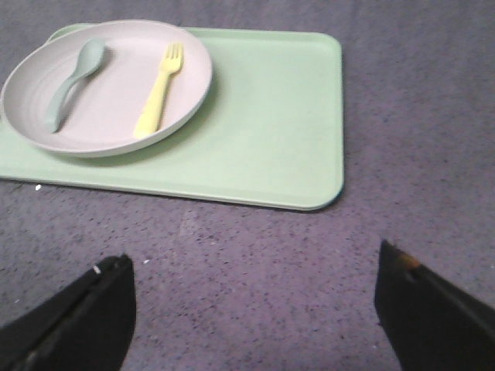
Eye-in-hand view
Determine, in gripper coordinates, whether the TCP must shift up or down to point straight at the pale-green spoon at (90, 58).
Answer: up
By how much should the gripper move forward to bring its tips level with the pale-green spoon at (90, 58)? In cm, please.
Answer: 38.9 centimetres
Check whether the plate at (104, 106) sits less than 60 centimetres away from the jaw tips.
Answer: yes
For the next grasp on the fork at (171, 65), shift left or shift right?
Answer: left
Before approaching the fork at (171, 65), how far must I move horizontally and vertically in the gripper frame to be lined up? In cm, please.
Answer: left: 9.4 centimetres, up: 3.5 centimetres
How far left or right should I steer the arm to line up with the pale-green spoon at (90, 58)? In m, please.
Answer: left: 0.195 metres
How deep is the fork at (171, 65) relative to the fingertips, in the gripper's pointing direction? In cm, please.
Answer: 37.8 centimetres
